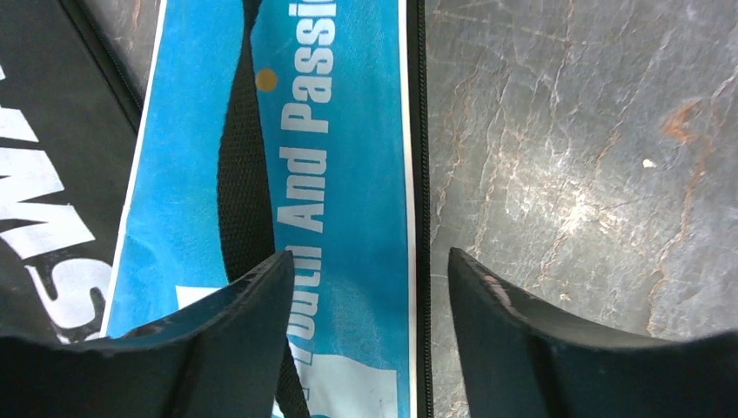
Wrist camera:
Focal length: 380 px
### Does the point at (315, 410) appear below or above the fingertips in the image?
Below

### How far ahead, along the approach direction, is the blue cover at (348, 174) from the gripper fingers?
2.0 centimeters

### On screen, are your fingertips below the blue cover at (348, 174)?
Yes

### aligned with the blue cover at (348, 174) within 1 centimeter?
No

